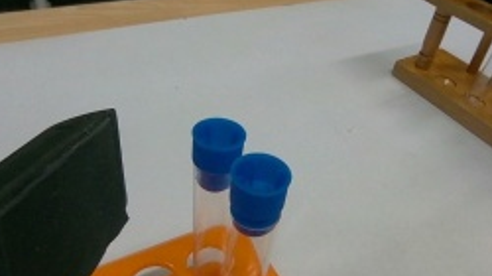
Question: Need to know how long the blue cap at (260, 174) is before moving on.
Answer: 0.022m.

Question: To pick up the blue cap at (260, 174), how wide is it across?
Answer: 0.015m.

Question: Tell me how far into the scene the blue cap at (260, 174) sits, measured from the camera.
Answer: 0.120m.

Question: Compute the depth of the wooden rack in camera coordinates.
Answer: 0.382m.

